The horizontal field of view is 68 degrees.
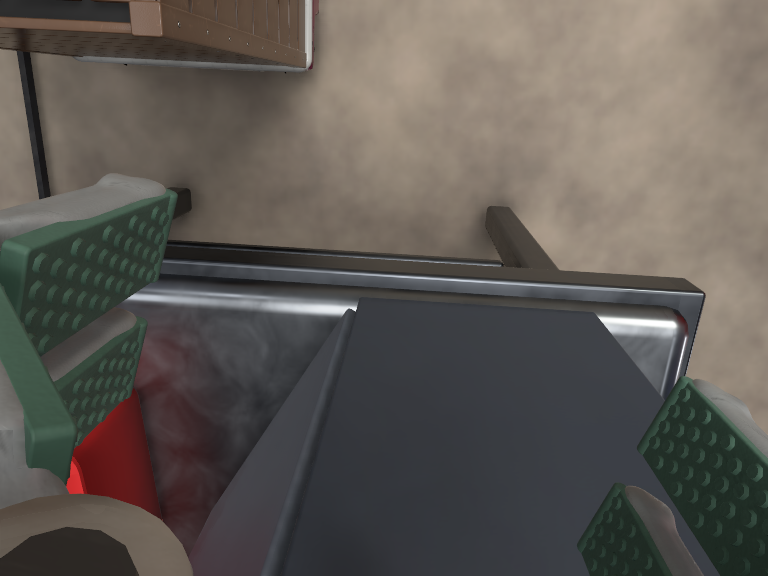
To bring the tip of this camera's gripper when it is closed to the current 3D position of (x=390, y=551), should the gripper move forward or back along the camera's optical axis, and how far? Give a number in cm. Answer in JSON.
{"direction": "forward", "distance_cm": 11.2}

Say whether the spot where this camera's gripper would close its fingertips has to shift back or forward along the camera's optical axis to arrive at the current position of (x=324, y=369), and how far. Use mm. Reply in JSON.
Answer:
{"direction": "forward", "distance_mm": 294}

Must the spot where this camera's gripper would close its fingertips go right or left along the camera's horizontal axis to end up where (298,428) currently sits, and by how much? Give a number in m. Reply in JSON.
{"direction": "left", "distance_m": 0.059}

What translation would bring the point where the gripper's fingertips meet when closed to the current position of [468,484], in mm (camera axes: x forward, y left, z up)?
(156, -40, -77)

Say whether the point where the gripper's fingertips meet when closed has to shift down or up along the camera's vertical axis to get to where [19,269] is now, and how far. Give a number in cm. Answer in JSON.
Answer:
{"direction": "up", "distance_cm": 2.4}

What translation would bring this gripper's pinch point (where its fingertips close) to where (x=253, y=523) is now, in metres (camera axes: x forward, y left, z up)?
(0.192, 0.076, -0.111)

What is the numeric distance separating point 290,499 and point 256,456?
0.24 meters

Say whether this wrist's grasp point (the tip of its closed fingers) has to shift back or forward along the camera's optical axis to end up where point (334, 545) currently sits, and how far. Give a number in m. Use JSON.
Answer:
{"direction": "forward", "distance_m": 0.114}

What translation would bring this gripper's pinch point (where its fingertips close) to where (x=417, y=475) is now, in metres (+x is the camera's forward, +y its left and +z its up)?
(0.161, -0.014, -0.074)

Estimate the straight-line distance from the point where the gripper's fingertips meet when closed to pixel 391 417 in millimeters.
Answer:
218

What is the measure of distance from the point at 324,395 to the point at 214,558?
0.13 metres

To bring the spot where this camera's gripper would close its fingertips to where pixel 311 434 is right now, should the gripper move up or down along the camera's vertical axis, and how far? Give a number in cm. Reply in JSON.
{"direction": "down", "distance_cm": 6.3}

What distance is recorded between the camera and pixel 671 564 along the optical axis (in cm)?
11.0

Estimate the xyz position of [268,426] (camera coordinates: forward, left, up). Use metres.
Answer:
(0.562, 0.115, -0.138)

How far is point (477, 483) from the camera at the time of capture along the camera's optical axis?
28.4 centimetres

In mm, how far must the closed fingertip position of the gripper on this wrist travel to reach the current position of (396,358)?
287

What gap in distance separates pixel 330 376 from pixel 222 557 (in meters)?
0.13

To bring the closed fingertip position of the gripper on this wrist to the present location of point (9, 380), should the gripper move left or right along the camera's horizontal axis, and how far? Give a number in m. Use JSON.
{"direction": "left", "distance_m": 0.036}

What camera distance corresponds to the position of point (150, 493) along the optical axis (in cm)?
60.3

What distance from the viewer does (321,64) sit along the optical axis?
131.5 centimetres
